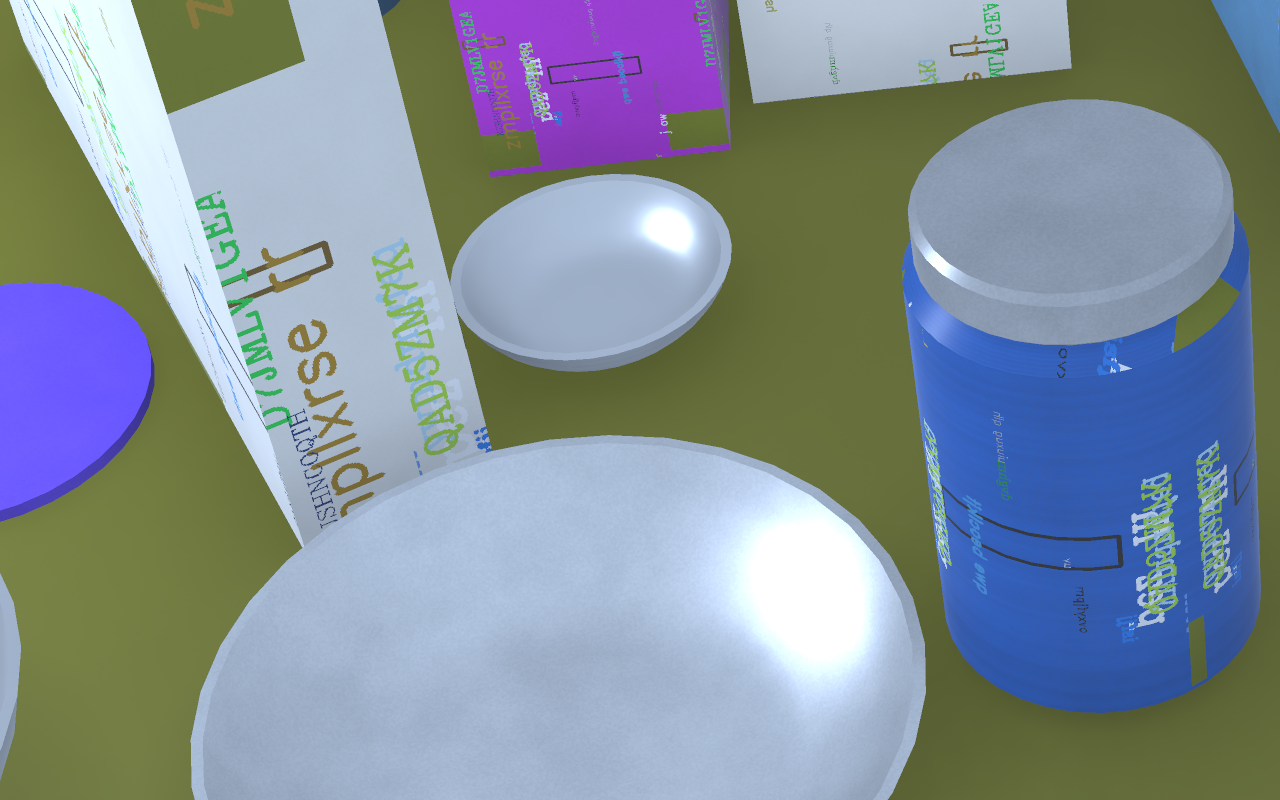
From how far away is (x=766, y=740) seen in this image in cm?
78.6

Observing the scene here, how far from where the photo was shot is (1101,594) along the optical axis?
2.448 ft

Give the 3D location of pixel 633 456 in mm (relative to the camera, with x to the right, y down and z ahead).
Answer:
(-2, 15, 831)

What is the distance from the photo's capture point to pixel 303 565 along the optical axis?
0.818m

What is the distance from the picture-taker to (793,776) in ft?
2.536

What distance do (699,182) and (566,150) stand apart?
0.042 meters

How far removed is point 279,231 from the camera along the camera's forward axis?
2.616ft

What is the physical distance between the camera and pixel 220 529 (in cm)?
87.9

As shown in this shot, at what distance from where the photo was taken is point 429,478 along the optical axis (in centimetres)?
83.3

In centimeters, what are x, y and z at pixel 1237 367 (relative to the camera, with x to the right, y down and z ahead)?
(13.5, -0.7, 72.4)

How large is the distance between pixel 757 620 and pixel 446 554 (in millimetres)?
85

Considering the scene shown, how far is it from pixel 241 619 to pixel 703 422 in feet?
0.486

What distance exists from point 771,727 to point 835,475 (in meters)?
0.093

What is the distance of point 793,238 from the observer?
93.3 centimetres

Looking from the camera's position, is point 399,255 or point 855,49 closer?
point 399,255

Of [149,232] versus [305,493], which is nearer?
[305,493]
